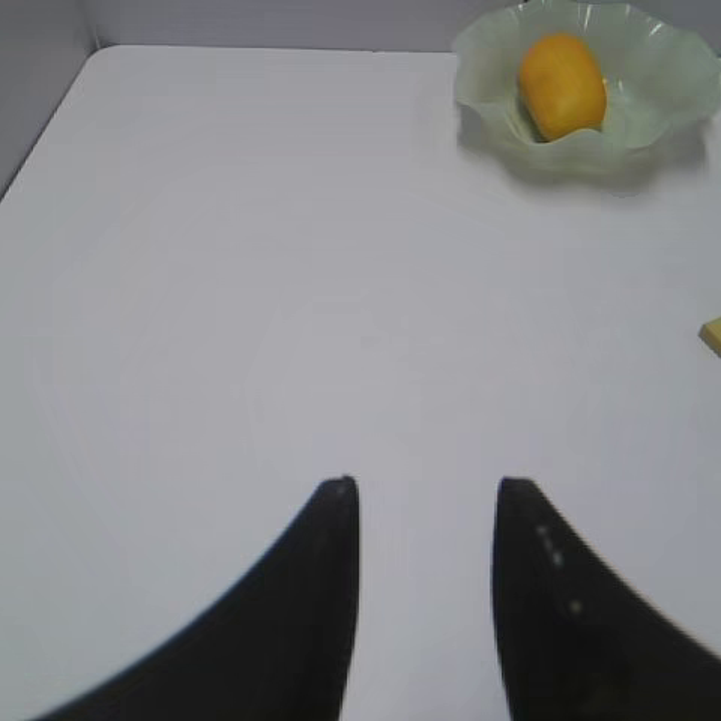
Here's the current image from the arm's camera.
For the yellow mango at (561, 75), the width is 61mm.
